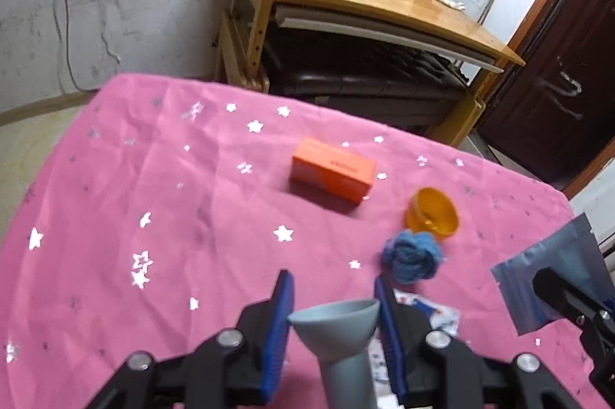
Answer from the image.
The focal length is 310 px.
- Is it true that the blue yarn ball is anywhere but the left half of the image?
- Yes.
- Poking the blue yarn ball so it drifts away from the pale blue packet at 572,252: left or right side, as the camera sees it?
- Right.
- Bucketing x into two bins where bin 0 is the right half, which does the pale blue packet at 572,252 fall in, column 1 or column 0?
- Column 0.
